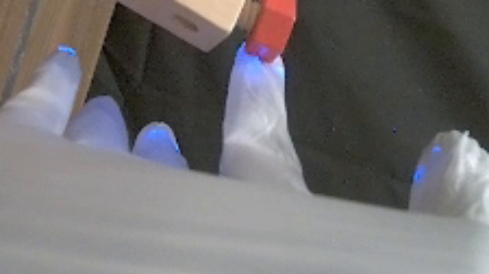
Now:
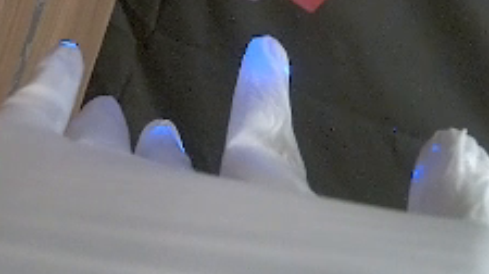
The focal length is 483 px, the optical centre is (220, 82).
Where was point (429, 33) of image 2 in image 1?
[426, 77]
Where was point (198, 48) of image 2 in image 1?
[186, 100]
